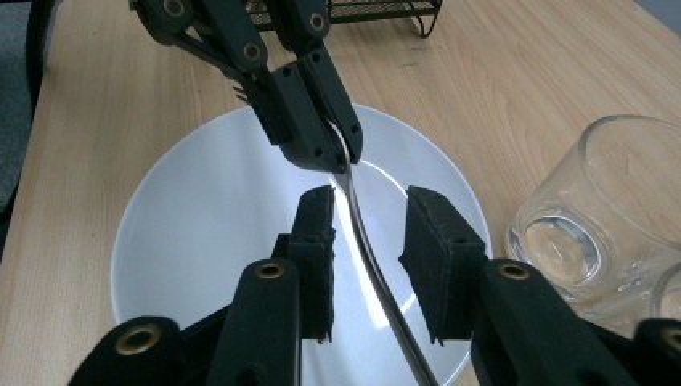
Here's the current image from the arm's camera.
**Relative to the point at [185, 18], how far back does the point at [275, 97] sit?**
0.021 m

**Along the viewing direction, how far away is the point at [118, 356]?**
0.053 m

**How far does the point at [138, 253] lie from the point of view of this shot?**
0.182 m

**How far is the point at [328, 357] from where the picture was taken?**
0.173 m

